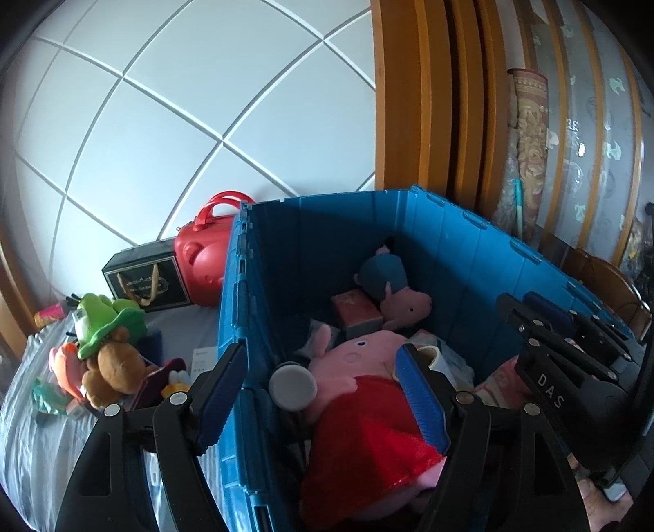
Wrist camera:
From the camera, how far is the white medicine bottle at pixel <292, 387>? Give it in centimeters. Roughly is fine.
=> The white medicine bottle at pixel <292, 387> sits about 16 centimetres away.
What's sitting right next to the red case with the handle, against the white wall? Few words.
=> a black box with a gold ribbon
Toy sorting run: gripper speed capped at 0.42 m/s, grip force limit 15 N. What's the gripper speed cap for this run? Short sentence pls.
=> The gripper speed is capped at 0.42 m/s.
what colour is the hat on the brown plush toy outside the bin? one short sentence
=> The hat is green.
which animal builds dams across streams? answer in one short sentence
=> Beavers build dams across streams.
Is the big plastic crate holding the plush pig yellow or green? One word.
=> Blue
